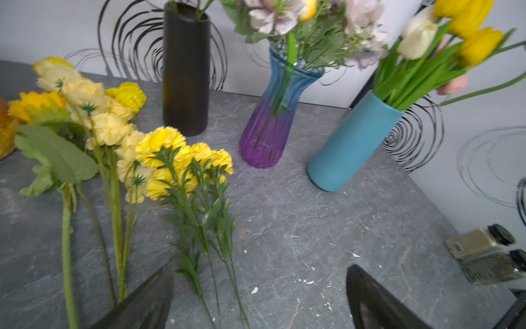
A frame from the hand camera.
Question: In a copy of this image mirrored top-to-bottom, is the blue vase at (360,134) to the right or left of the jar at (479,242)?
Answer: left

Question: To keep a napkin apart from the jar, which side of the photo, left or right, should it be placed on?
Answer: left

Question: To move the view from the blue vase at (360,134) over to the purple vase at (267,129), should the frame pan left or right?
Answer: left

